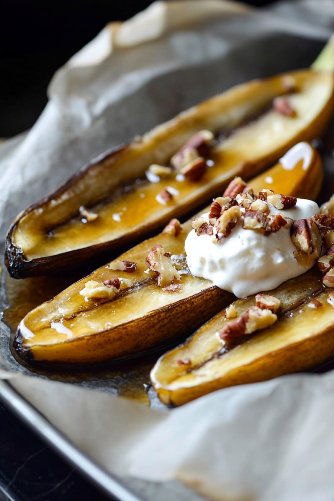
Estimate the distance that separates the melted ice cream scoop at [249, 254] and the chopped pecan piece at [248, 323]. 2.7cm.
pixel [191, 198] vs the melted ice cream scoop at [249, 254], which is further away Pixel [191, 198].
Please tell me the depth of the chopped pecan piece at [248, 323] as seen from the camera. 28.8cm.
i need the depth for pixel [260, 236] 29.9cm.
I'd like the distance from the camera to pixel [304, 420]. 26.5cm.
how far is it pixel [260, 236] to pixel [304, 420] 7.0cm.
